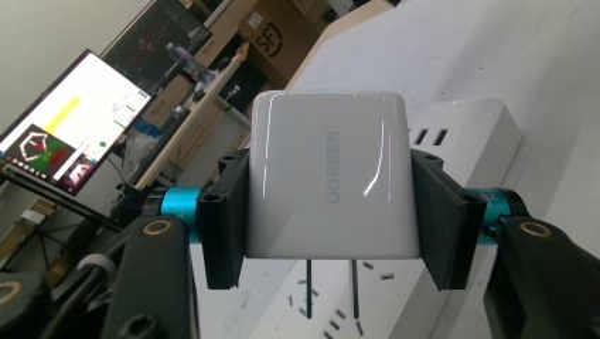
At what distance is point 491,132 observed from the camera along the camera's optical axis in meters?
0.163

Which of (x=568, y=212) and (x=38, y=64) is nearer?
(x=568, y=212)

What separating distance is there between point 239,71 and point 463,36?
7.961 ft

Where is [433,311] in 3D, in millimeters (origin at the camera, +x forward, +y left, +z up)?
(151, -66, -70)

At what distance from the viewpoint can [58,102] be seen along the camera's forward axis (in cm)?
135.9

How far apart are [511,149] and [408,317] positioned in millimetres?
112

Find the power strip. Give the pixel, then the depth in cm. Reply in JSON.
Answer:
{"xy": [453, 127], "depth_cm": 18.3}

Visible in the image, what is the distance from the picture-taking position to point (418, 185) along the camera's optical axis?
0.077 meters

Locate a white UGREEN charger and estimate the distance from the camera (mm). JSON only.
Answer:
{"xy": [329, 184], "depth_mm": 76}

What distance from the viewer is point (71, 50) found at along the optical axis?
2.173m

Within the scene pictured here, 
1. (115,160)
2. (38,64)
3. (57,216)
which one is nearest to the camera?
(115,160)

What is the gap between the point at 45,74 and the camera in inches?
83.53

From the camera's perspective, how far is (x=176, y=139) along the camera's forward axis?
1.350m

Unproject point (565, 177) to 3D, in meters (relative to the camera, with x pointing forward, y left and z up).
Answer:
(0.153, -0.133, -0.004)

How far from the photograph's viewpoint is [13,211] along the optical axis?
2.266 m

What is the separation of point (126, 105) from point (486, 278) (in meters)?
1.690

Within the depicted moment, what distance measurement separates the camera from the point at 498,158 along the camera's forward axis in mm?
168

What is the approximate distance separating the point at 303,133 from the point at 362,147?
0.016 metres

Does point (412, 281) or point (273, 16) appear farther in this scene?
point (273, 16)
